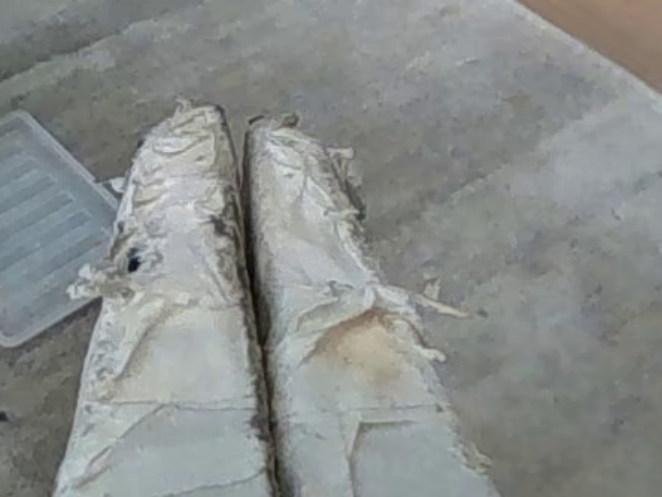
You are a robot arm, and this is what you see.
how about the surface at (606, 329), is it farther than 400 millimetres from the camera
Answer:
Yep.
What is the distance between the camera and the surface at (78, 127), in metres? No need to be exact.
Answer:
Approximately 1.04 metres.
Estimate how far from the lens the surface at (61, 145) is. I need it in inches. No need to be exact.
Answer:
Approximately 40 inches.
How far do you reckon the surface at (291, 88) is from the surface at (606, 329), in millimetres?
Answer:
Approximately 428 millimetres.
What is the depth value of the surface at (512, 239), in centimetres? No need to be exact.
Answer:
Approximately 99 centimetres.
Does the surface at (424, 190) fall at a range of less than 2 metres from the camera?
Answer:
Yep.
